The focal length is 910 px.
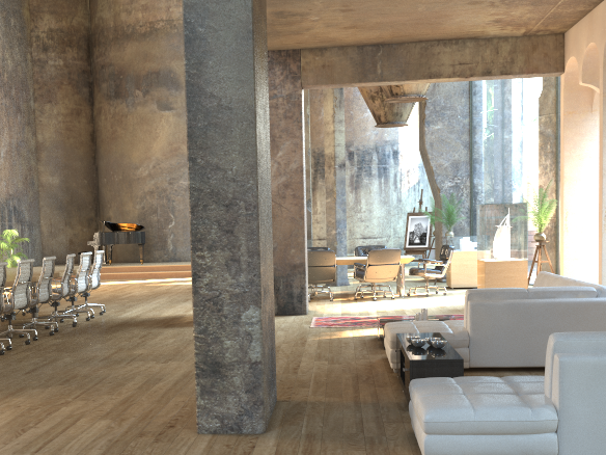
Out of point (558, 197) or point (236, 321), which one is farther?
point (558, 197)

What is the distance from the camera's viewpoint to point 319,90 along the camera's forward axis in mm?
27072

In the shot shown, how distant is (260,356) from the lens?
581 cm

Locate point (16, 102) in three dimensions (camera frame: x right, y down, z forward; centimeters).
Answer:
(-819, -358, 2584)

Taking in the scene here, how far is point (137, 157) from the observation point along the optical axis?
27225mm

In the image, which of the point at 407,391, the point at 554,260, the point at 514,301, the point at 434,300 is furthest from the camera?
the point at 554,260

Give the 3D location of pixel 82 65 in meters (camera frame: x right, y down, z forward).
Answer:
(-6.90, -5.04, 28.58)

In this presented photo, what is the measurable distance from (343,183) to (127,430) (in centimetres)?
1407

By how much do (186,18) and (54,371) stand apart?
165 inches

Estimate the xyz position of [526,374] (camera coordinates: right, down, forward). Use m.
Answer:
(1.90, 1.26, 7.93)

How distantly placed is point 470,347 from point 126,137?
68.2 ft

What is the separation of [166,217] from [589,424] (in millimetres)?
23004

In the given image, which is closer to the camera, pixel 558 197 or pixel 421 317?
pixel 421 317

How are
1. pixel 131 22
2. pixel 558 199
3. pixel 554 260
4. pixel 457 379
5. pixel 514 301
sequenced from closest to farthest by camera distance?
pixel 457 379, pixel 514 301, pixel 554 260, pixel 558 199, pixel 131 22

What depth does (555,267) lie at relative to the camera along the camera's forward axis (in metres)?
17.5

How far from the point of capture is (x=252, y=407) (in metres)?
5.81

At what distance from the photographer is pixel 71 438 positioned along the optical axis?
572 cm

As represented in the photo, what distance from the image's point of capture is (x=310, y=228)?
20.4 m

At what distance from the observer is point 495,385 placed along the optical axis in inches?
210

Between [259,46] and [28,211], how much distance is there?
21.7 m

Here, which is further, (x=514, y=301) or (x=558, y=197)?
(x=558, y=197)

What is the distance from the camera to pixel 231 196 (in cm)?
581

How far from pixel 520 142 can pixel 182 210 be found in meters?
10.4
